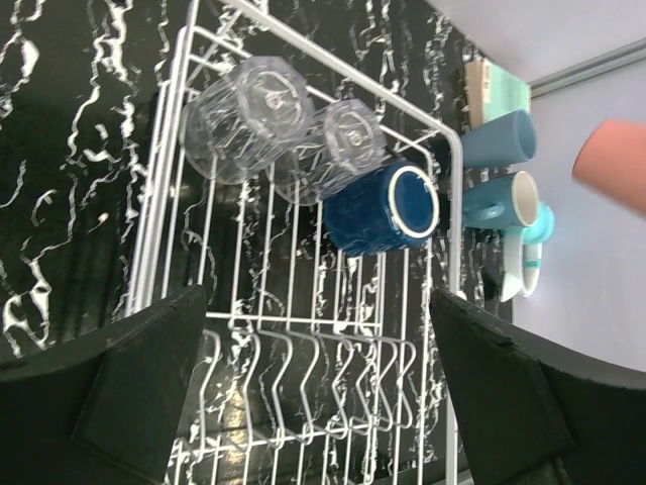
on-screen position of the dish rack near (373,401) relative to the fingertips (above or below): Below.
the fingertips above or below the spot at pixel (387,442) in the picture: Above.
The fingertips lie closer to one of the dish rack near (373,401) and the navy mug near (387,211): the navy mug.
